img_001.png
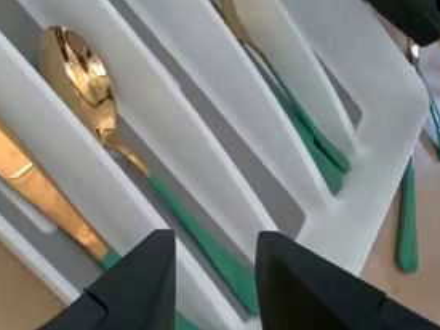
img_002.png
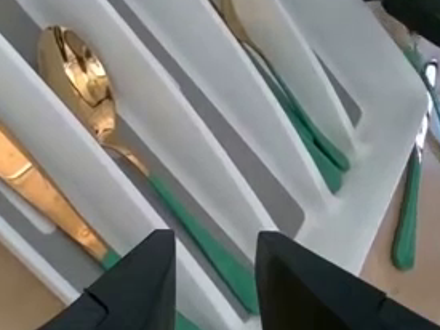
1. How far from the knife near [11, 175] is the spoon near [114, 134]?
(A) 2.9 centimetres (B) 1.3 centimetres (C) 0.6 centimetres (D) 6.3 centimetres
D
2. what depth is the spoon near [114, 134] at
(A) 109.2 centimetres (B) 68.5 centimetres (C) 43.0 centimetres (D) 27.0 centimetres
D
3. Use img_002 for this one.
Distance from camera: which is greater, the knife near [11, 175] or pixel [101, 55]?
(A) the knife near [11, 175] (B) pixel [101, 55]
B
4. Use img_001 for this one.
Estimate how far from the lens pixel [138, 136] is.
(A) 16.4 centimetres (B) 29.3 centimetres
B
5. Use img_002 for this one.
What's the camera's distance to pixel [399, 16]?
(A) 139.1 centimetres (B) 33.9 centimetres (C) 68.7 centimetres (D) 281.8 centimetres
B
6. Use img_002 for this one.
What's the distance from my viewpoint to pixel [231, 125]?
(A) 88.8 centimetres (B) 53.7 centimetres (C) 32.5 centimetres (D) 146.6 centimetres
C
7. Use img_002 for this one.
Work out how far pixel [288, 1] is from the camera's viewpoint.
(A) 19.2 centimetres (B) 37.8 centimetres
B
